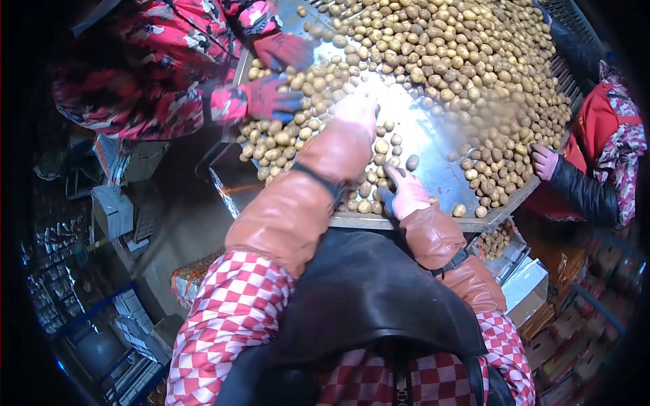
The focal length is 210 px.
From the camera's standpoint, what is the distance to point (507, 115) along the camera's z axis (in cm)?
37.3

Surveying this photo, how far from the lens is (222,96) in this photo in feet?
1.17

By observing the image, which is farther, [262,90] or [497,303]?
[262,90]

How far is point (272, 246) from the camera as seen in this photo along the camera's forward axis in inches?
9.64

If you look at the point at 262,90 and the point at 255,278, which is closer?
the point at 255,278

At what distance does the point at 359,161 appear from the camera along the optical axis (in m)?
0.34

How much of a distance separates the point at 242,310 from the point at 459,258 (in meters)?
0.35

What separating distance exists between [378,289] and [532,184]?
592 mm

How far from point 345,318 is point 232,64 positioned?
0.67 meters

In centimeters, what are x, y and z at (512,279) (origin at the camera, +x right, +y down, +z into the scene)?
(72.0, 31.5, 58.9)

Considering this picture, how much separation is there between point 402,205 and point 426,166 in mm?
175

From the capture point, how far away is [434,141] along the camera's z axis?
479 millimetres

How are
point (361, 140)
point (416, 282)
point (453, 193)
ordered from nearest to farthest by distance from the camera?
point (416, 282)
point (361, 140)
point (453, 193)

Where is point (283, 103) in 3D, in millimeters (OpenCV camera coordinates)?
(-128, -234, 434)

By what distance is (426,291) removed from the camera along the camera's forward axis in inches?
8.28

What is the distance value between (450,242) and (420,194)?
12.2 cm

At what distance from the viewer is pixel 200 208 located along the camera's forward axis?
1347mm

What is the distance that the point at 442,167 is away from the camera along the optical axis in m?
0.49

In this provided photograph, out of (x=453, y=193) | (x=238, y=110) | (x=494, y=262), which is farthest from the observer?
(x=494, y=262)

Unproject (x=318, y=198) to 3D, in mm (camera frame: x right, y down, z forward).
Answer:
(-29, -7, 299)

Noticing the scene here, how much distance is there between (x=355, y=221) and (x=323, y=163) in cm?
20.5

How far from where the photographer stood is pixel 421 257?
1.180ft

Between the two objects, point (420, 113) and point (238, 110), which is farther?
point (420, 113)
